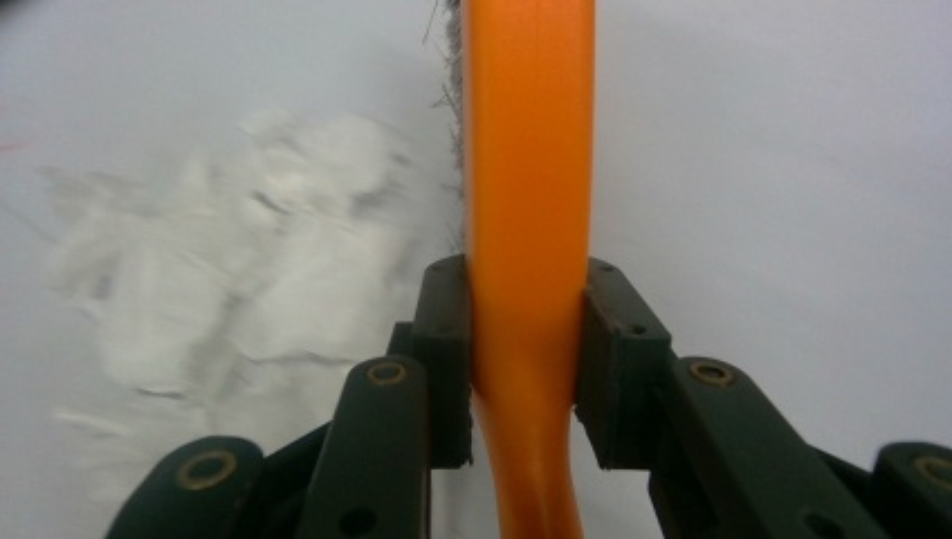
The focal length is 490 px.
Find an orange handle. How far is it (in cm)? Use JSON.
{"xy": [531, 37], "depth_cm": 8.1}
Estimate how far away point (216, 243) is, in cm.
18.2
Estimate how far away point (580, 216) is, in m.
0.088
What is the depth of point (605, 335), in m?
0.079
